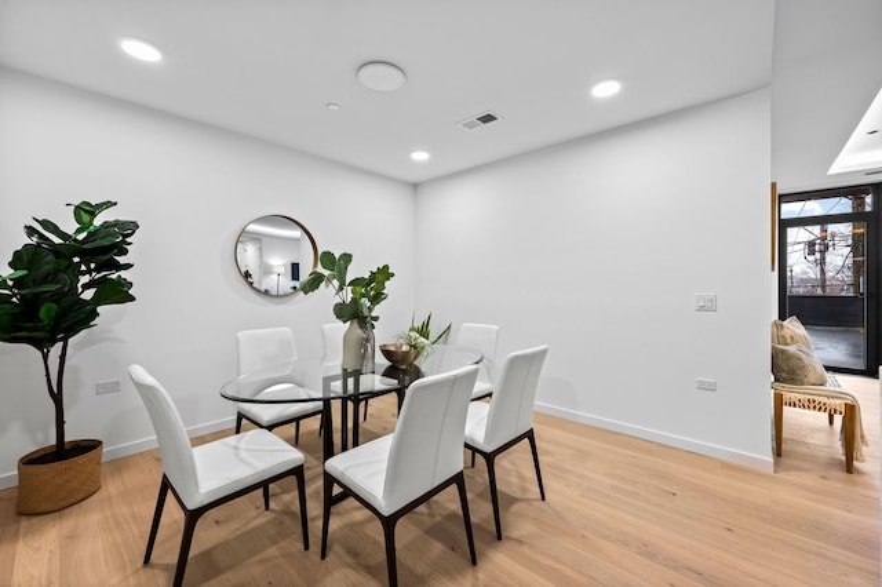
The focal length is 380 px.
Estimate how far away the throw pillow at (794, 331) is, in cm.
308.4
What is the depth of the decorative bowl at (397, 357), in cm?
241.0
